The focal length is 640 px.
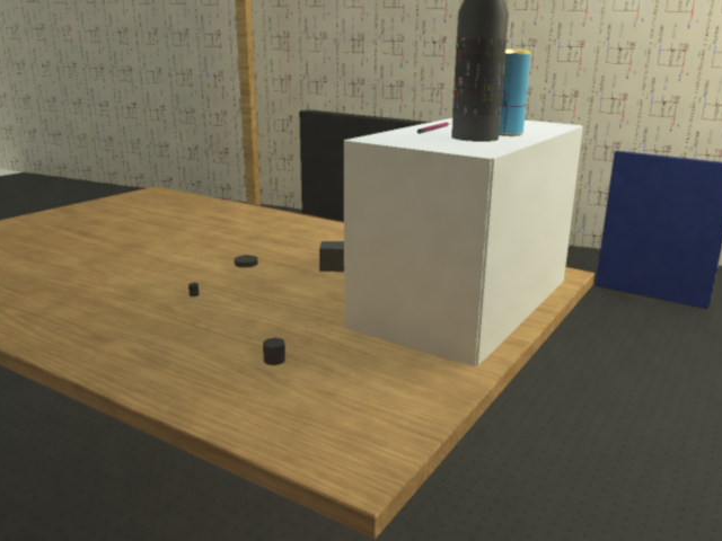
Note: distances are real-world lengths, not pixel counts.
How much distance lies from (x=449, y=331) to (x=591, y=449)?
1.067 m

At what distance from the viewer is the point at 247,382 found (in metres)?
0.907

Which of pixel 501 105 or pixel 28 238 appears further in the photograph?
pixel 28 238

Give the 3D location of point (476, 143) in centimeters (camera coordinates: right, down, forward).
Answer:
(17.5, -19.3, 95.9)

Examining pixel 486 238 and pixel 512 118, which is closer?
pixel 486 238

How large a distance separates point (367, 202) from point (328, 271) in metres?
0.377

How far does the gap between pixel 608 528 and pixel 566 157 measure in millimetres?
928

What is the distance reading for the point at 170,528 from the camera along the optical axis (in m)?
1.522

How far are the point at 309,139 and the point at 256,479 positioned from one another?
2.242m

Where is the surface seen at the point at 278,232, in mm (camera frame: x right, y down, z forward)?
(-203, -93, 1583)

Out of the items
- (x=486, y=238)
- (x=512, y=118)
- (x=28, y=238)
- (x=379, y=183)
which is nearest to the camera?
(x=486, y=238)

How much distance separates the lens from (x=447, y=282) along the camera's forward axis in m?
0.933

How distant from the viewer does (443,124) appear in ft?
3.642

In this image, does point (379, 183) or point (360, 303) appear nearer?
point (379, 183)

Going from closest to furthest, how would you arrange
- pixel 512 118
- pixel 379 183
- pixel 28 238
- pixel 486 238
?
1. pixel 486 238
2. pixel 379 183
3. pixel 512 118
4. pixel 28 238

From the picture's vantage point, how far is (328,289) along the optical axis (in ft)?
4.060

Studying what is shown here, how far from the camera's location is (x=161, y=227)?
1.619 meters

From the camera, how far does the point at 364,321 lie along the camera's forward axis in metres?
1.043

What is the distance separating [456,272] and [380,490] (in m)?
0.349

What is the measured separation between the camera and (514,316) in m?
1.056

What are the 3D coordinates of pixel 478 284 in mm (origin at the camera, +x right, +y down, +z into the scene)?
(169, 20, 904)

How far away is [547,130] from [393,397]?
570mm

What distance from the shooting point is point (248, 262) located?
1344 millimetres
